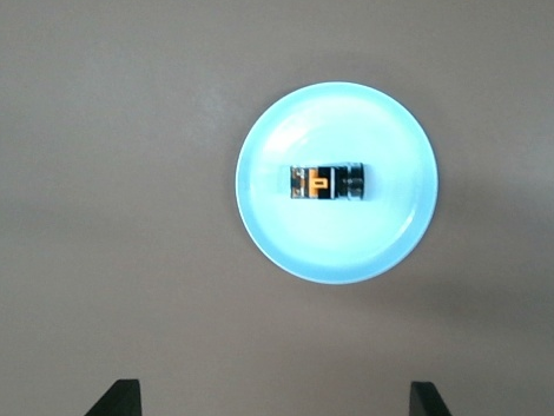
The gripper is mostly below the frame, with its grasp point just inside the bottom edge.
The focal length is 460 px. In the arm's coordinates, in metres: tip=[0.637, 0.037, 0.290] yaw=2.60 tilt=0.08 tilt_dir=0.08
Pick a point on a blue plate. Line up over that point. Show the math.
Blue plate: at (338, 240)
Spot straight below the gripper: (313, 257)
Offset right in the image ≈ 0.024 m
Offset up in the image ≈ 0.016 m
Image right, in the arm's axes = (cos(yaw), sin(yaw)) = (cos(2.60), sin(2.60)) = (-0.857, 0.516)
Image up, in the arm's axes = (-sin(yaw), cos(yaw)) = (-0.516, -0.857)
Move = offset right · image right + offset up · image up = 0.024 · (-0.857, 0.516) + 0.016 · (-0.516, -0.857) = (-0.029, -0.001) m
Target = tip + move = (0.637, 0.037) + (-0.029, -0.001) = (0.608, 0.036) m
Length of the move = √((-0.029)² + (-0.001)²) = 0.029 m
Already lined up (within 0.02 m)? 0.029 ≥ 0.02, so no
